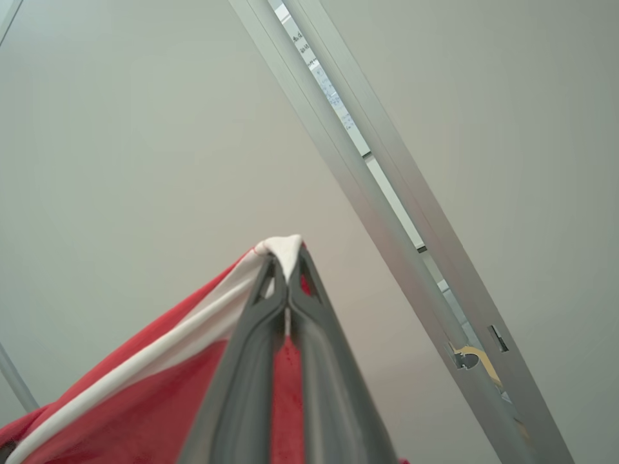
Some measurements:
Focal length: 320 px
How far away from the viewer does the slanting aluminium profile located at (401, 165) sit? Answer in a sentence. -> The slanting aluminium profile located at (401, 165) is at a depth of 38.0 cm.
What is the distance between the camera and the point at (18, 168)? Answer in a sentence. -> Looking through the camera, the point at (18, 168) is about 53.9 cm away.
Please determine whether the small fitting located at (467, 357) is closer to the camera than the point at (550, 51). Return a boolean. -> False
